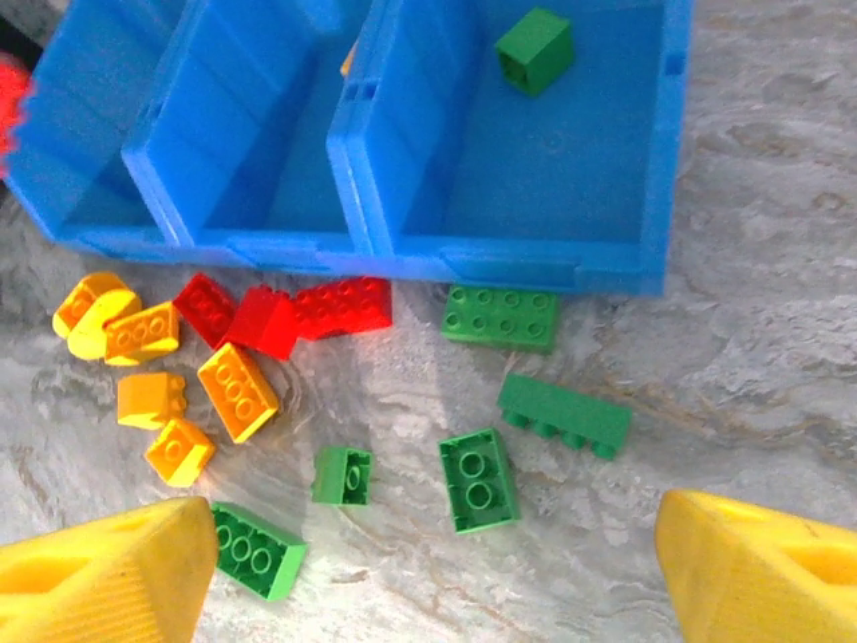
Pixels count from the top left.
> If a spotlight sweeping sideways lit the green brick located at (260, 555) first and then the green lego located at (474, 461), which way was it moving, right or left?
right
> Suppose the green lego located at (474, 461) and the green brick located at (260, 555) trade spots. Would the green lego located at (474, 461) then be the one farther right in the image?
no
